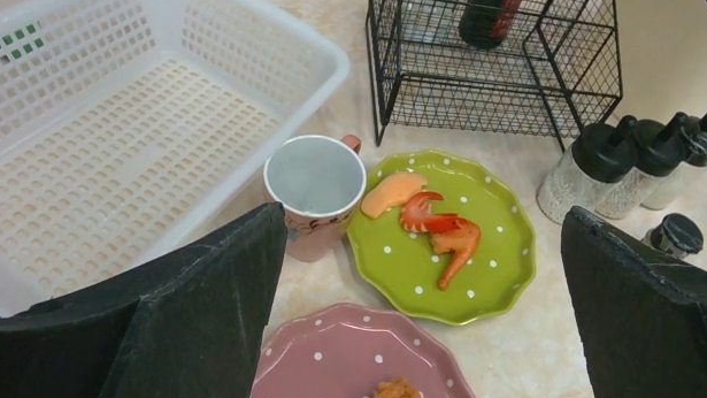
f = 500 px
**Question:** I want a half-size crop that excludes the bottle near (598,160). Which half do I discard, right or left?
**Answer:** right

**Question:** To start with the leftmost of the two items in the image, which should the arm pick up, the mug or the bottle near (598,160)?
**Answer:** the mug

